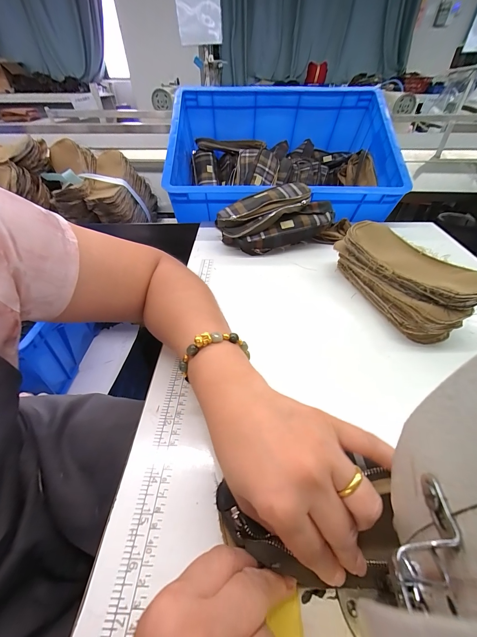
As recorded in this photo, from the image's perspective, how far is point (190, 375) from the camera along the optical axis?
0.228 m

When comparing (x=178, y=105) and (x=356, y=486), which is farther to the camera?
(x=178, y=105)

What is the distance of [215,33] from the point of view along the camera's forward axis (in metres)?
1.193

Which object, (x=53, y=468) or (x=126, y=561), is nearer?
(x=126, y=561)

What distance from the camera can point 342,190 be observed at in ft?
1.724

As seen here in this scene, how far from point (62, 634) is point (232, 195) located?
0.656 meters

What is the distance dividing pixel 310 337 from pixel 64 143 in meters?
0.693

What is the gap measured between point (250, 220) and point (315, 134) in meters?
0.498

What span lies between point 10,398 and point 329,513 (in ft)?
0.892

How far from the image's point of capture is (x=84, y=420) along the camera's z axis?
35.5 centimetres

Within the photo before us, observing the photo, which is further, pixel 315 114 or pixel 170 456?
pixel 315 114

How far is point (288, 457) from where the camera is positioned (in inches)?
6.00

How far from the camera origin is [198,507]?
20.3cm

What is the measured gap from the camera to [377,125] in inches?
24.88

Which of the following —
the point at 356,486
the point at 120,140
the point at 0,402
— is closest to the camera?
the point at 356,486

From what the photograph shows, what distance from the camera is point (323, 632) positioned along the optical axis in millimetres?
156

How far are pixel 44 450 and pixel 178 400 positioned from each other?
0.195m

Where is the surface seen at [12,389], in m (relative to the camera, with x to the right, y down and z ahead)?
(-0.204, 0.064, 0.230)

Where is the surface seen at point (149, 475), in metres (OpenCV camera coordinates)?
(-0.077, 0.135, 0.220)

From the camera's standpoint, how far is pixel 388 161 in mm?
579

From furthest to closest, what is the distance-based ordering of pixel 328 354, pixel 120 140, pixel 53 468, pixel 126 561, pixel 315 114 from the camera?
pixel 120 140
pixel 315 114
pixel 328 354
pixel 53 468
pixel 126 561

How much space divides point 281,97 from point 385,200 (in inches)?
14.83

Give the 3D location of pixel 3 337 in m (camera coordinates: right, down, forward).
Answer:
(-0.187, 0.015, 0.203)
